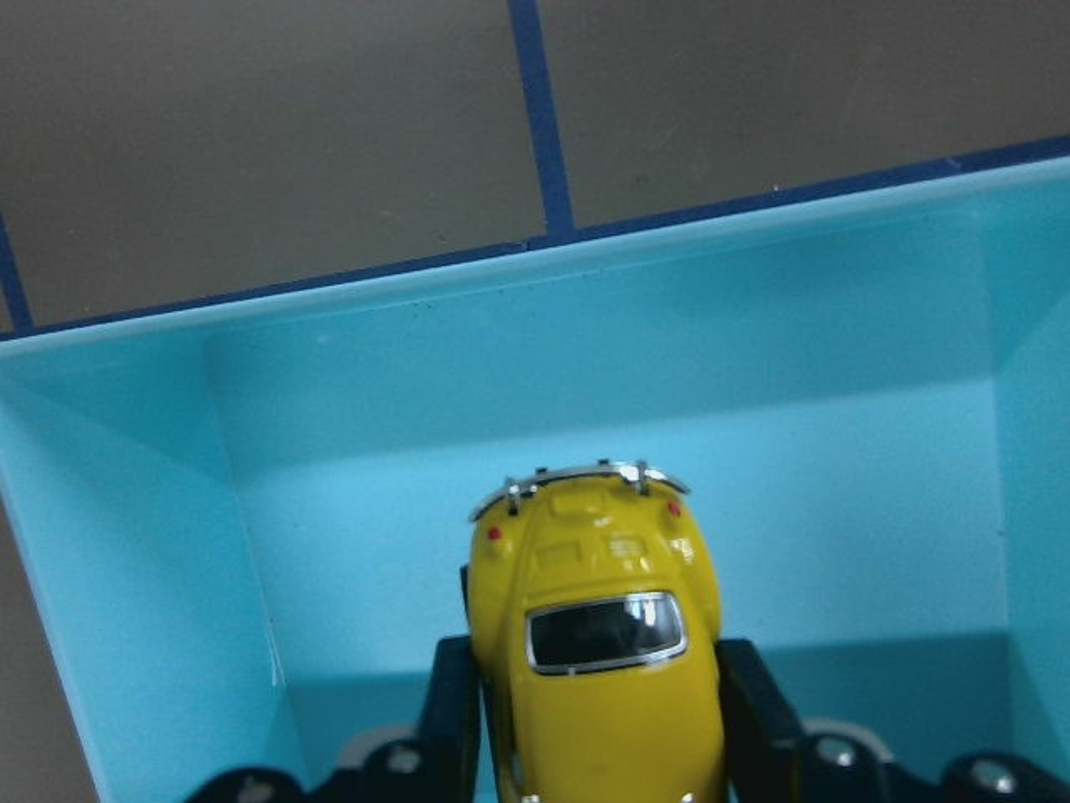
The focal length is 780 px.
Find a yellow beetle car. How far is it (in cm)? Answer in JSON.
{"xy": [592, 598], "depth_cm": 12.9}
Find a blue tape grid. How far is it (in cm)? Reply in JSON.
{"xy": [544, 126], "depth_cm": 28.2}
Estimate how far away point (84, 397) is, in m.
0.259
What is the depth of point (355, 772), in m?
0.114
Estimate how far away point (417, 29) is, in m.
0.284
